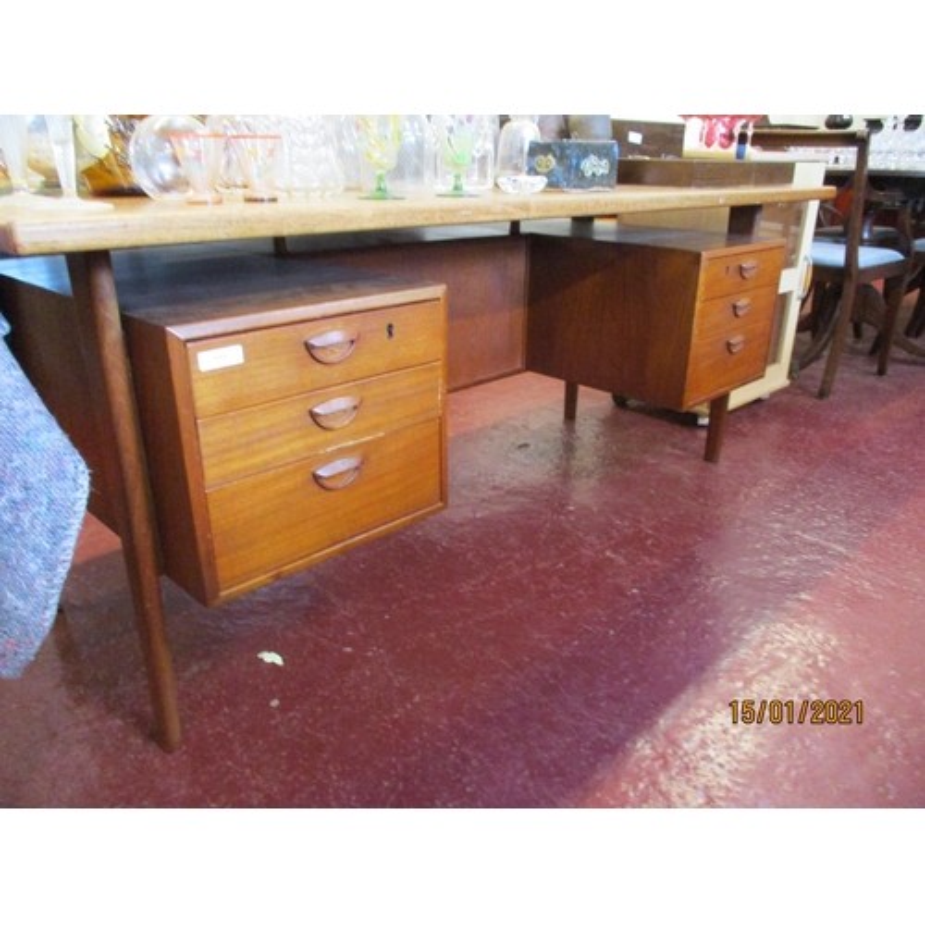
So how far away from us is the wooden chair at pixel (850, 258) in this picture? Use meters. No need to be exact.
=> Around 3.26 m
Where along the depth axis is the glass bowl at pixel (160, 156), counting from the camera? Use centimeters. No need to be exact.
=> Around 167 cm
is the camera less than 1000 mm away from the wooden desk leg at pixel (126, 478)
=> No
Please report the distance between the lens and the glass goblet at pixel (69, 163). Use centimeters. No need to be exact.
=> Around 162 cm
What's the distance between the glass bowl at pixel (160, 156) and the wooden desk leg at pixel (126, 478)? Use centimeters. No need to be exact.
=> Around 50 cm
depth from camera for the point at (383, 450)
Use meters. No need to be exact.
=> Around 1.76 m
